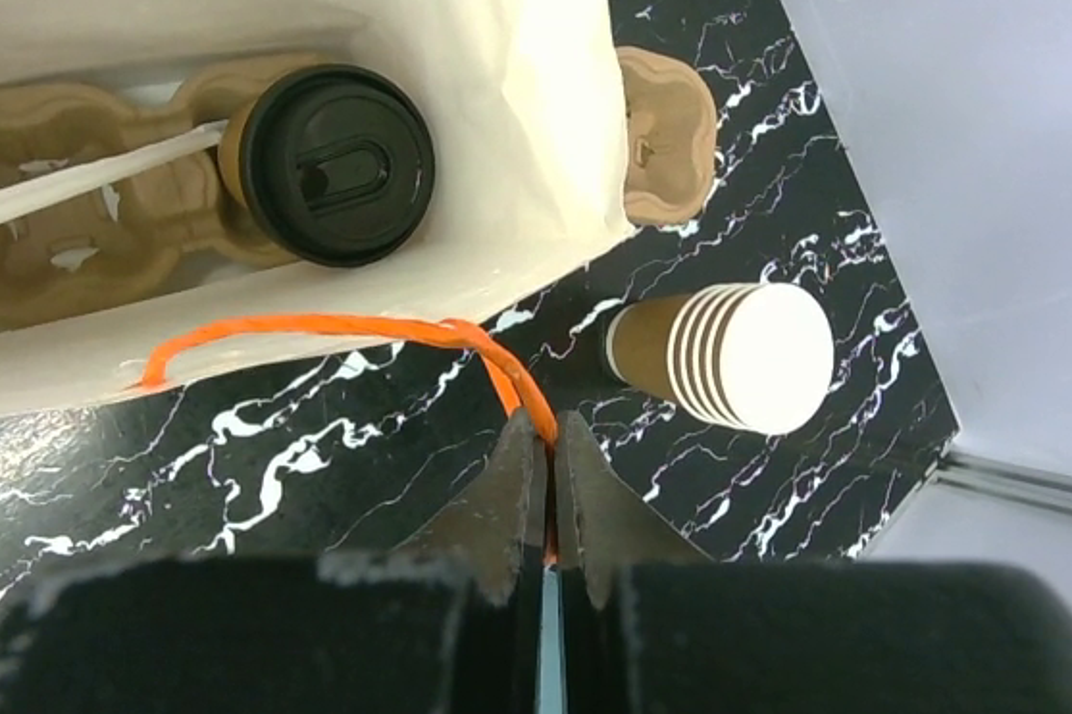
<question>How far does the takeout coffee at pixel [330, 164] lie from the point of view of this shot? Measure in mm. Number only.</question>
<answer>323</answer>
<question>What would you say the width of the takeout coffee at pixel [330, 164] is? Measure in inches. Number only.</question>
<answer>3.4</answer>
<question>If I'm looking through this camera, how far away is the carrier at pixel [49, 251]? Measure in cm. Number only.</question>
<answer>34.9</answer>
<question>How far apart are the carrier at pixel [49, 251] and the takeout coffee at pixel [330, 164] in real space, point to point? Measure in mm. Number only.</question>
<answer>146</answer>
